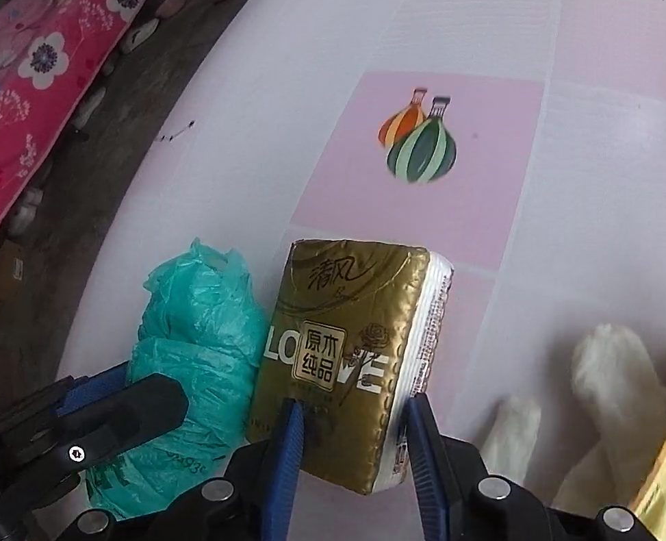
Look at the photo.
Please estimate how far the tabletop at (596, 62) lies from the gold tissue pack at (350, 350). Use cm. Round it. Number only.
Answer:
18
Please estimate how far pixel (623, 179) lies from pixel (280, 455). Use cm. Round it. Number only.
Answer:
15
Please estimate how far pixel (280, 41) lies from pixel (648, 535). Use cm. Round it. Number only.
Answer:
31
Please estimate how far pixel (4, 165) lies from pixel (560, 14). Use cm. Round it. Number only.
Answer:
184
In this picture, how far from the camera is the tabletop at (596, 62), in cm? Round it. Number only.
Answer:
16
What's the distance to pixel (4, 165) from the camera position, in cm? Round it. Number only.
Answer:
128
